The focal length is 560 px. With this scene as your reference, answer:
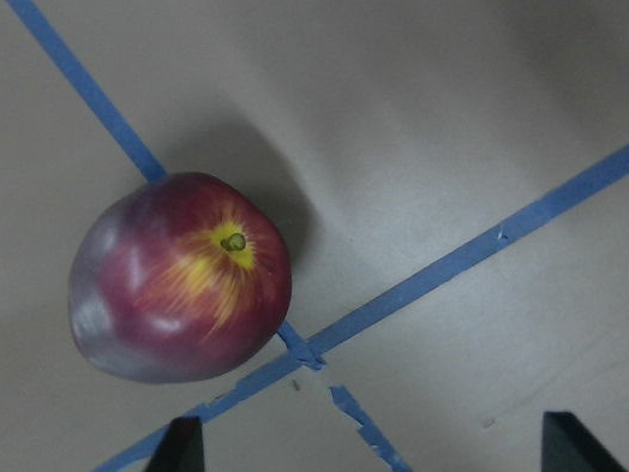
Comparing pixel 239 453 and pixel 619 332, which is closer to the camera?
pixel 619 332

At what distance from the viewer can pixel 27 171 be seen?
0.852 feet

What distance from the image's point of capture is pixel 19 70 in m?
0.24

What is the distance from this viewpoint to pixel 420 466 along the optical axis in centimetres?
26.6

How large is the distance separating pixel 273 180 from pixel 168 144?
4.8 cm

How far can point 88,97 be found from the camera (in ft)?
0.79

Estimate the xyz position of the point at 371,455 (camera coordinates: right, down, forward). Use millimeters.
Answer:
(27, 106, 270)

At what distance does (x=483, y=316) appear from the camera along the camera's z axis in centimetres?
23.3

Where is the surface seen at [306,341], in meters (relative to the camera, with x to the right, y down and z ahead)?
(-0.004, 0.048, 0.256)

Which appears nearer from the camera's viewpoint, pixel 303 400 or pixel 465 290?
pixel 465 290

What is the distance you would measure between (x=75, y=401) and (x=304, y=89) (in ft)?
0.69

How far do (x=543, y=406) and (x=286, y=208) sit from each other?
5.52 inches

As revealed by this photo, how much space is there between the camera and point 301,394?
26.7cm

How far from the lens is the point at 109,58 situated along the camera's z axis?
23.2cm

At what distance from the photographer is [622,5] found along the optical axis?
0.18 m

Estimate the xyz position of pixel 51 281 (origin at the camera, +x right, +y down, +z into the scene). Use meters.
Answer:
(-0.130, 0.022, 0.278)

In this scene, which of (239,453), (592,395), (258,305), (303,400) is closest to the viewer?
(258,305)

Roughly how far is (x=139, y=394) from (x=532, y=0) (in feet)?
0.83

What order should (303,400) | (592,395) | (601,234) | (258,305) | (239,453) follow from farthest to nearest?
(239,453), (303,400), (592,395), (601,234), (258,305)

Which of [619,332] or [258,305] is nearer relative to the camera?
[258,305]

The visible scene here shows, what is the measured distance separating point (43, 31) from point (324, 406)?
20.7 cm

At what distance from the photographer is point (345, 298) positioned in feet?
0.80

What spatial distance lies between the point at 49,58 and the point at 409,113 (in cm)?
15.4
